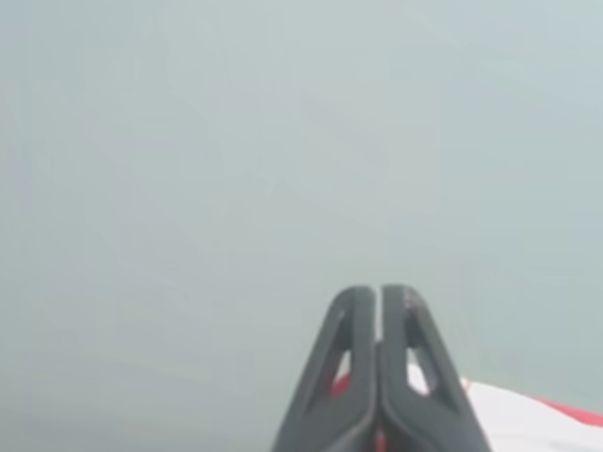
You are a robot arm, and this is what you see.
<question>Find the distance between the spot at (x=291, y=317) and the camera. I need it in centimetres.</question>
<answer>About 55.6 cm.</answer>
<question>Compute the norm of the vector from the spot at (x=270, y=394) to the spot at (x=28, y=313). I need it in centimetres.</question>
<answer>About 19.9 cm.</answer>
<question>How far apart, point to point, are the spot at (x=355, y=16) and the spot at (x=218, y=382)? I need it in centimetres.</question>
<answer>About 30.7 cm.</answer>
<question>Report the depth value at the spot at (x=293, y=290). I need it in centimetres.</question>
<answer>About 54.6 cm.</answer>
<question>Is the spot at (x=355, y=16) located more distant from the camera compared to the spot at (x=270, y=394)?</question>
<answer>No.</answer>
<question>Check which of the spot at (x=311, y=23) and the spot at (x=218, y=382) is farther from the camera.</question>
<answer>The spot at (x=218, y=382).</answer>
